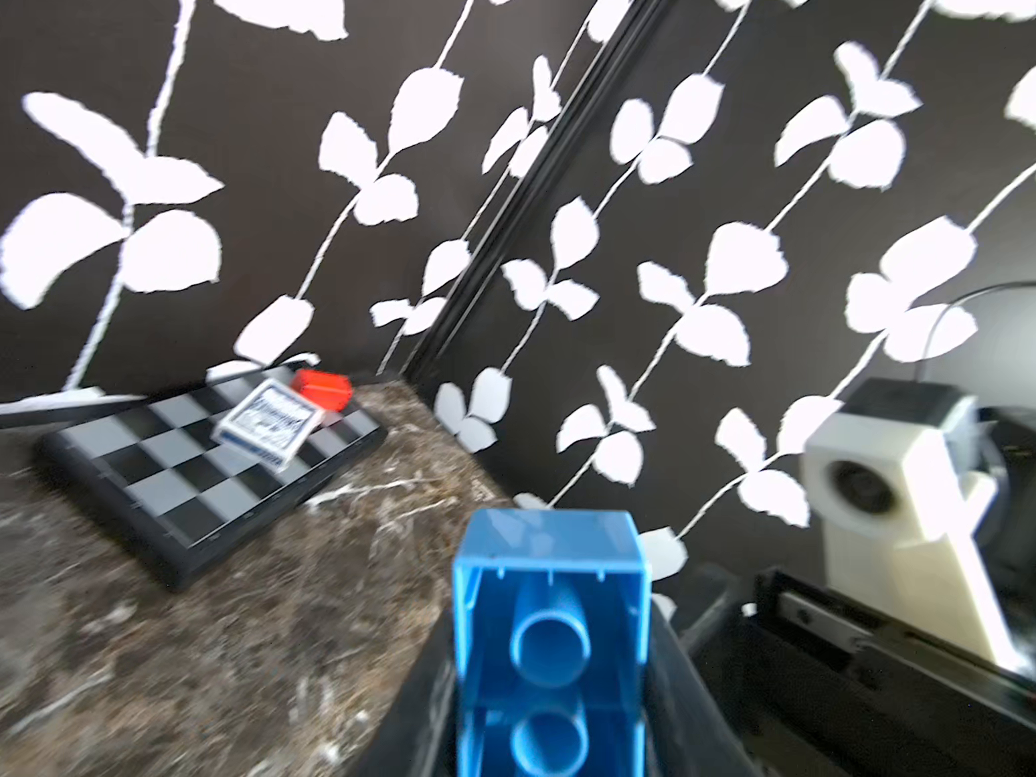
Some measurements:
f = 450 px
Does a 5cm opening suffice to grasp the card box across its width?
No.
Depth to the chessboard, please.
36.7cm.
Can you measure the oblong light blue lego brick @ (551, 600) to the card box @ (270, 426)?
44.8cm.
